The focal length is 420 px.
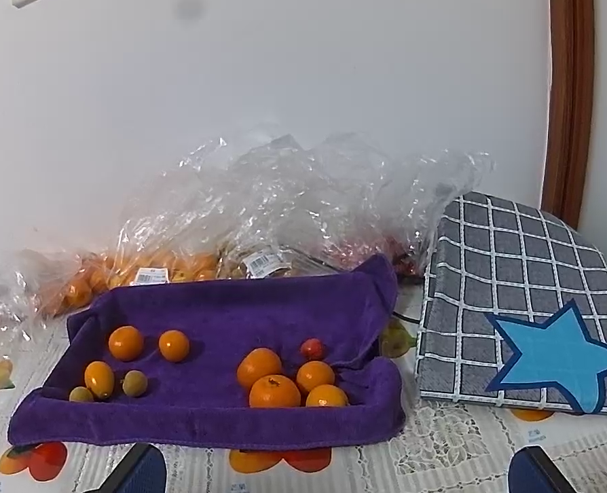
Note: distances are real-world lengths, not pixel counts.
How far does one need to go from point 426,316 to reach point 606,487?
24.6 cm

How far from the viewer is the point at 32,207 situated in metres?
0.601

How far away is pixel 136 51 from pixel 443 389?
1.921ft

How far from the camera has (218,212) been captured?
57.7 centimetres

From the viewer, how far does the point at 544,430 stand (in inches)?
11.15

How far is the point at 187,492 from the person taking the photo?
272 millimetres

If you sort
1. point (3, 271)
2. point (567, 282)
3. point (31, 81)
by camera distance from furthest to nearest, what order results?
point (31, 81) > point (3, 271) > point (567, 282)

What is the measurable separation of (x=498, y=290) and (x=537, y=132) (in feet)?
1.166

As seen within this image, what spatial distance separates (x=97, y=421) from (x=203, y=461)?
10.6cm

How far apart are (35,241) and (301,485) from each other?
615 millimetres

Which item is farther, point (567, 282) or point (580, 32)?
point (580, 32)

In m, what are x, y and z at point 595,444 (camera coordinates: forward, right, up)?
(0.260, 0.247, -0.156)

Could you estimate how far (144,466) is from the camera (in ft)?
0.297

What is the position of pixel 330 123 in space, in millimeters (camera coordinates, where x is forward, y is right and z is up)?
(597, 37, 183)

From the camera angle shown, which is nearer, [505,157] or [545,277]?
[545,277]

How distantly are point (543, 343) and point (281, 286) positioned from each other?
11.56 inches

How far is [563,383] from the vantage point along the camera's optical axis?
0.992 ft

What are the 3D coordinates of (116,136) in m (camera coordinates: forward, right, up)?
(0.577, -0.281, 0.176)

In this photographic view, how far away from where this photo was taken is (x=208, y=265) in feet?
1.803

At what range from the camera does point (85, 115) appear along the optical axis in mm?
558

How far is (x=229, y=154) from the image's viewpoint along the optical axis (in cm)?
60.3

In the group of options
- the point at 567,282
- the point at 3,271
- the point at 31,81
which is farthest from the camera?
the point at 31,81

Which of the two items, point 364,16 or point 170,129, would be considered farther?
point 170,129
